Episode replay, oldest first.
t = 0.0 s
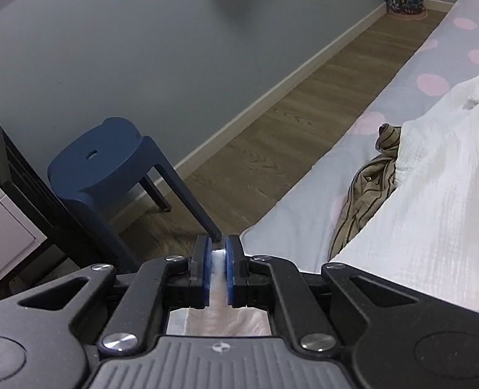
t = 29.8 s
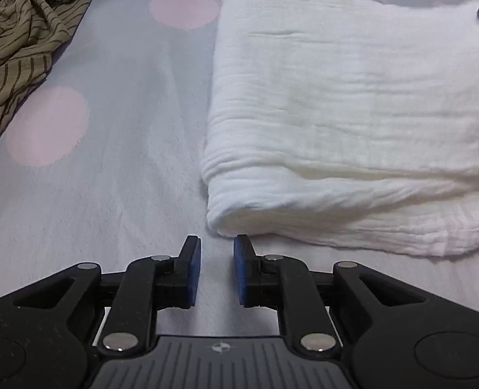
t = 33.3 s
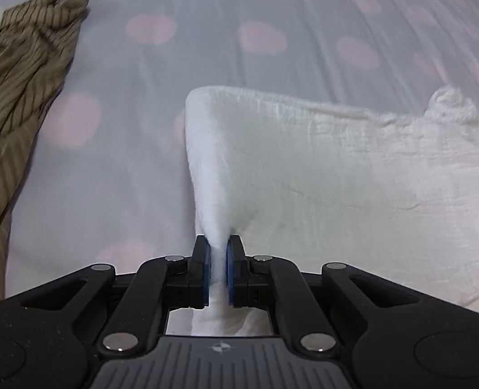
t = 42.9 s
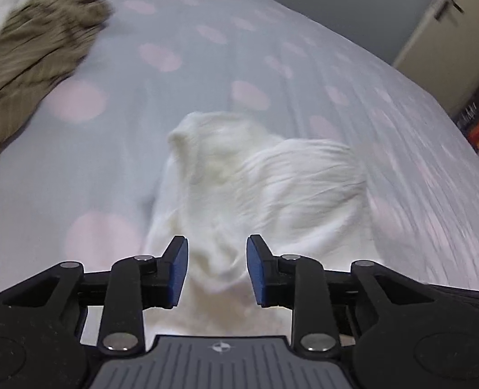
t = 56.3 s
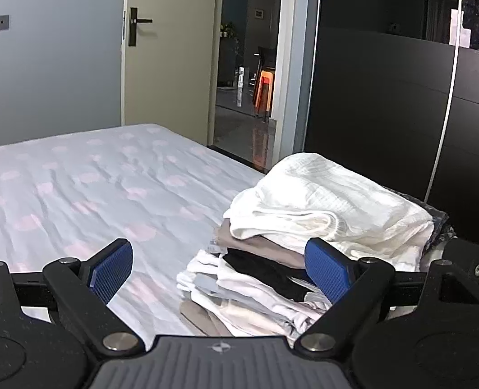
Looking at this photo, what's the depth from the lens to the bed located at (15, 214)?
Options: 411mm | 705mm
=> 705mm
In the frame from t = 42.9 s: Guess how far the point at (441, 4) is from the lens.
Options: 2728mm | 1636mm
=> 1636mm
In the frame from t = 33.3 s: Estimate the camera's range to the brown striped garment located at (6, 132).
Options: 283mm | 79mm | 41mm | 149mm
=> 283mm
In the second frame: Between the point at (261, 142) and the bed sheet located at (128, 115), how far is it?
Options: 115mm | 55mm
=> 115mm
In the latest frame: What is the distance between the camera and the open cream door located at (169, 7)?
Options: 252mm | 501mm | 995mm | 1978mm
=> 1978mm
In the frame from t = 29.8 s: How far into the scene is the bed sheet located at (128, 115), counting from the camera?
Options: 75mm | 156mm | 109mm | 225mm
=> 225mm
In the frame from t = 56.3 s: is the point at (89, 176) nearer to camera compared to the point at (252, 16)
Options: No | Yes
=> Yes
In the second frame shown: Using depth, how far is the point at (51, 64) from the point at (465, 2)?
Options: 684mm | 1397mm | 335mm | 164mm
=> 684mm
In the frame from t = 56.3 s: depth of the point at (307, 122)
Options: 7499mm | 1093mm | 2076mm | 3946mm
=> 2076mm
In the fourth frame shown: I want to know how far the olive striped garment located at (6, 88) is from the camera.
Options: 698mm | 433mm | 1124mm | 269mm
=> 269mm
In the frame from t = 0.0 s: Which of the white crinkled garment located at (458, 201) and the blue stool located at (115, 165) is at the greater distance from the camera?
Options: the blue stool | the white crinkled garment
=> the blue stool
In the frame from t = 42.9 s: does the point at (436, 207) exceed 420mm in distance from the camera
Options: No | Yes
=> Yes
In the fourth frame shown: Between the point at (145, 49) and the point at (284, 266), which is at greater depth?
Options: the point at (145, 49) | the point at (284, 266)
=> the point at (145, 49)
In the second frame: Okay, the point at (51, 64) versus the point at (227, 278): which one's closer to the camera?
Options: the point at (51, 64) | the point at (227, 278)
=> the point at (227, 278)
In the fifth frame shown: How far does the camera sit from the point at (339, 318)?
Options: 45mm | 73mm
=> 73mm
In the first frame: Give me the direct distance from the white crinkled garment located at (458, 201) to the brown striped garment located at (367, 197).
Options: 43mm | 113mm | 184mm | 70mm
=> 113mm
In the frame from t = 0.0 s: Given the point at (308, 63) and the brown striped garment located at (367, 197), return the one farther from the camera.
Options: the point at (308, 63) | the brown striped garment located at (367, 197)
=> the point at (308, 63)
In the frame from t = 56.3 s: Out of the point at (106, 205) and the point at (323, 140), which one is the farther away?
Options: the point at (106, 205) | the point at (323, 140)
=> the point at (323, 140)
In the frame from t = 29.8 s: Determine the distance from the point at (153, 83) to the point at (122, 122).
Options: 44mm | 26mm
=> 44mm
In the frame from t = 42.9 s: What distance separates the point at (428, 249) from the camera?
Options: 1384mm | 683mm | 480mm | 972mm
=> 480mm
